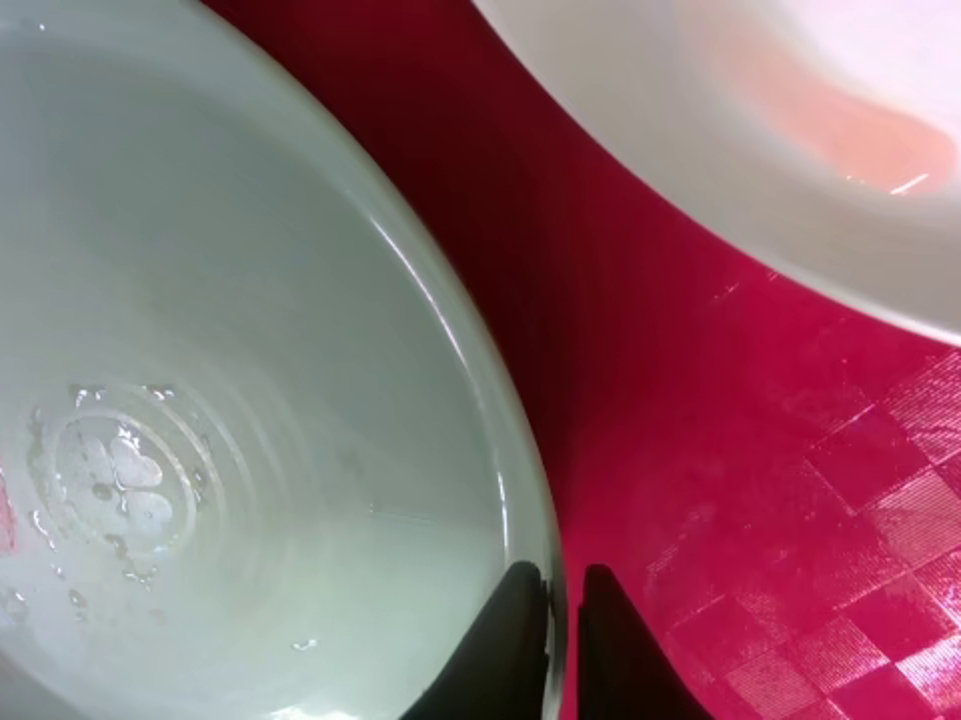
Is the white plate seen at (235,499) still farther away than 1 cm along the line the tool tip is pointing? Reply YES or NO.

YES

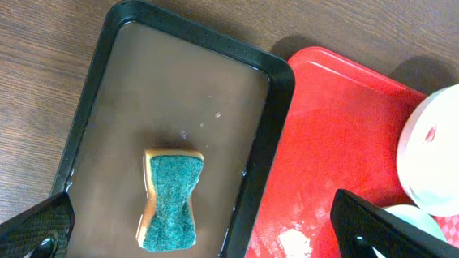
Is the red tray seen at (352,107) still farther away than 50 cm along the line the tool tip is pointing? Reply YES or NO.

NO

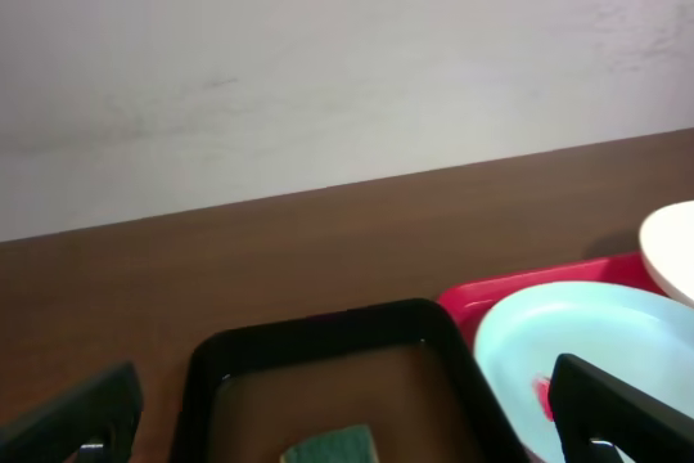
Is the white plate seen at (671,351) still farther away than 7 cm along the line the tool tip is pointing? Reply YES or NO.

YES

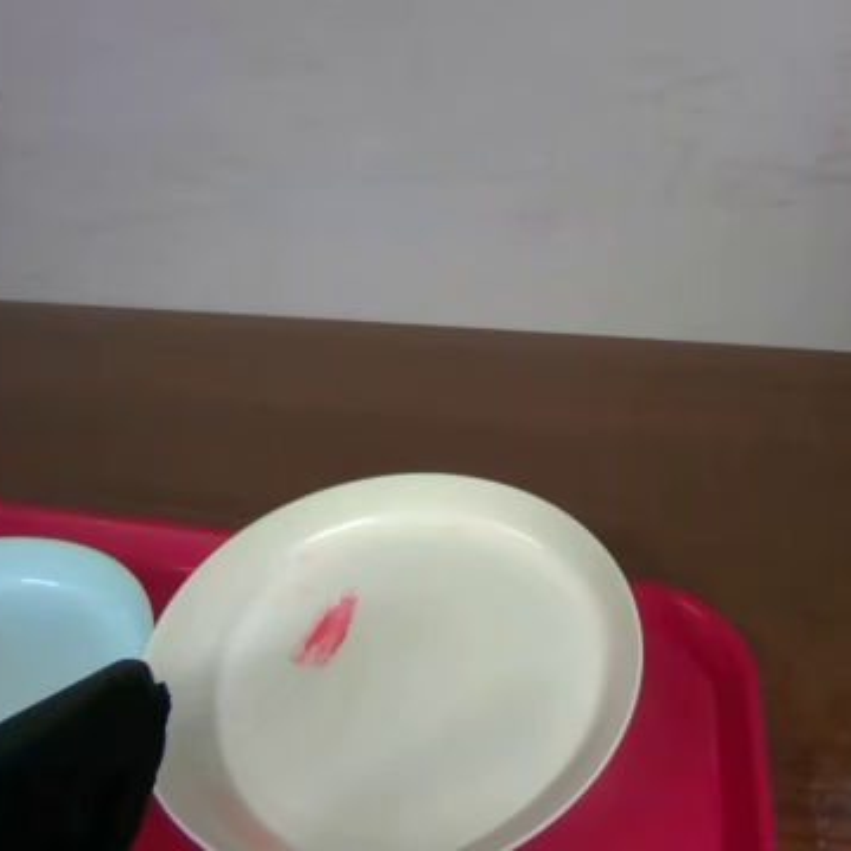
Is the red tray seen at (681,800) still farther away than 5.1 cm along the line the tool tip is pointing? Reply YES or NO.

YES

